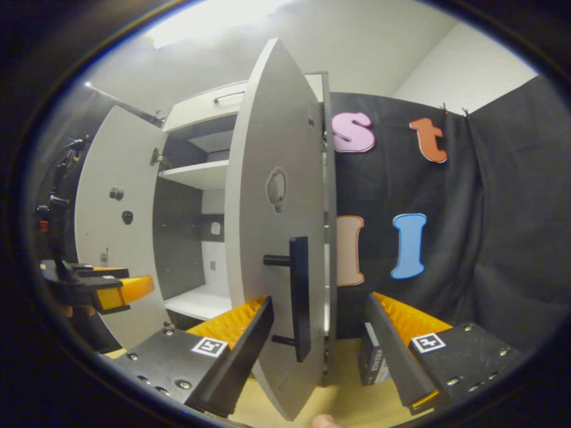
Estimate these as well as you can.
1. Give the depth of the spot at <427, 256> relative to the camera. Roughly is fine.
Around 60 cm
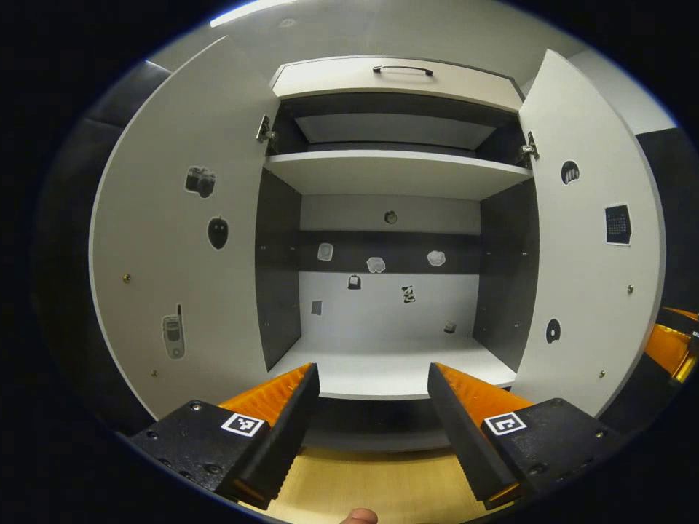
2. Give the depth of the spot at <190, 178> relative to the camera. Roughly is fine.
Around 18 cm
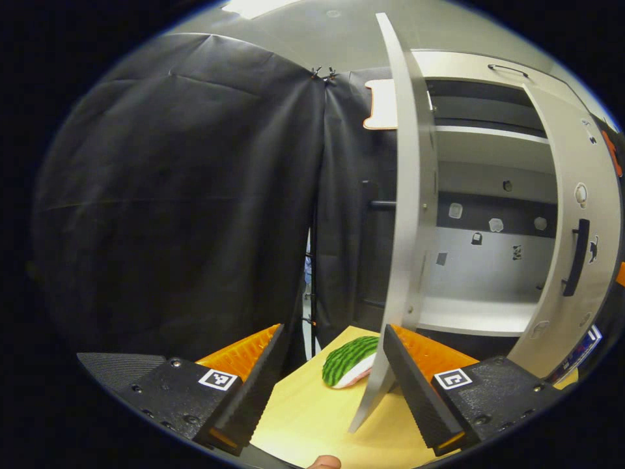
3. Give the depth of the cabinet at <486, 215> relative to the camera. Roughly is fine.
Around 46 cm
